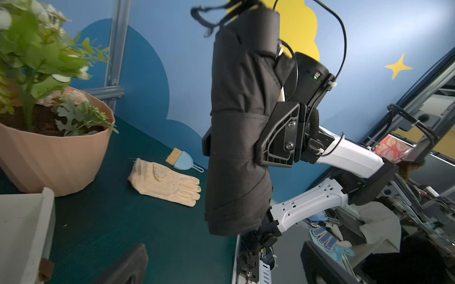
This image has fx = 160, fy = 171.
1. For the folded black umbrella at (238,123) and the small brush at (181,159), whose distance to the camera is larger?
The small brush.
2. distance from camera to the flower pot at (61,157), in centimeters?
29.3 cm.
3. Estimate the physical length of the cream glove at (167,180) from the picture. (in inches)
9.0 in.
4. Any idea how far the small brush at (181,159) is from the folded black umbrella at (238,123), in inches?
22.7 in.
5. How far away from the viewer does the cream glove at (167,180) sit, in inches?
21.1 in.
